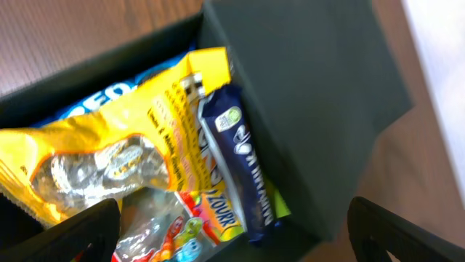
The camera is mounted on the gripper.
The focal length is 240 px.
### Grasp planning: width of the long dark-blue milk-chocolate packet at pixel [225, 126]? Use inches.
Around 1.2 inches

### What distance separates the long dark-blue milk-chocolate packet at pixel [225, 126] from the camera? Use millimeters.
Around 161 millimeters

